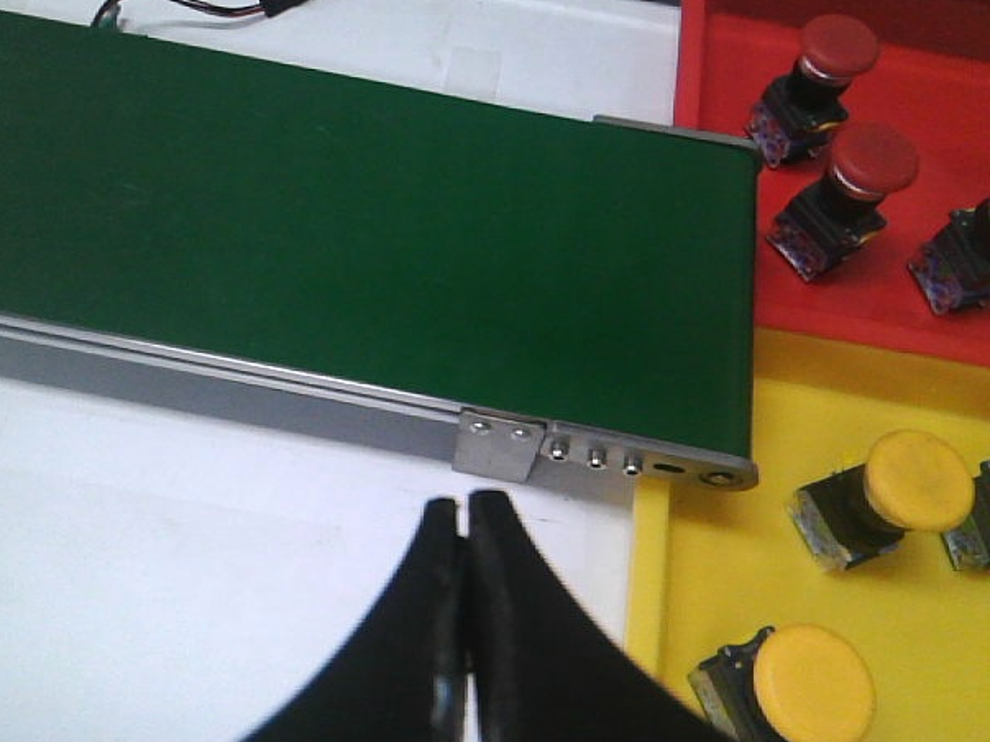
depth from camera for the yellow tray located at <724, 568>
(1) 160 mm (2) 346 mm
2
In the direction the gripper is pointing, how far off is the red button located at <838, 45>?
(1) 312 mm (2) 178 mm
1
How much higher or lower than the tool line is the yellow tray, as seen by the wrist camera?
(1) 143 mm down (2) 143 mm up
1
